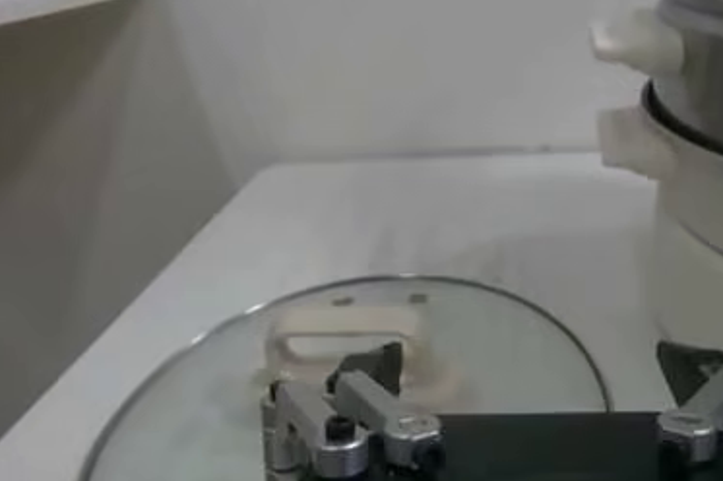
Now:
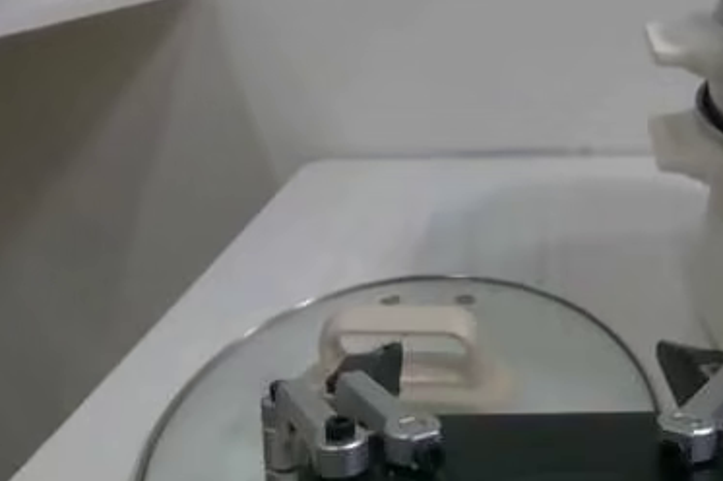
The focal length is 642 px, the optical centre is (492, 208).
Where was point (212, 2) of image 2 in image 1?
[163, 4]
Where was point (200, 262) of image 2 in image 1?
[156, 268]
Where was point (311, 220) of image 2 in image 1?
[266, 222]
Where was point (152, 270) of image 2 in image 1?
[105, 277]
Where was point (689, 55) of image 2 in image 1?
[629, 50]
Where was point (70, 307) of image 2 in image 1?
[20, 317]
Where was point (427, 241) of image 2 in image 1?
[384, 242]
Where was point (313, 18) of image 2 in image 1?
[266, 18]
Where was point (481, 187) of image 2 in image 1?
[439, 186]
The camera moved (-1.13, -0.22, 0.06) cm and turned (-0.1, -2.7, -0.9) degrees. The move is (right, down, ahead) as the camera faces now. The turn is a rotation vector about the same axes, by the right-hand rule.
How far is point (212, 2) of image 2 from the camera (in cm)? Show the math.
In image 1: (163, 4)
Lens distortion: small
Without the rotation = (163, 4) rotated by (0.1, 2.7, 0.9) degrees = (203, 3)
Shift in x = 203 - 212 = -9 px, too small to triangulate
Depth by eye ≈ 71.4 cm
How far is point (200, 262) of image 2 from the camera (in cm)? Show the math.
In image 1: (156, 268)
Lens distortion: small
Without the rotation = (156, 268) rotated by (0.1, 2.7, 0.9) degrees = (193, 261)
Shift in x = 193 - 200 = -7 px, too small to triangulate
Depth by eye ≈ 86.8 cm
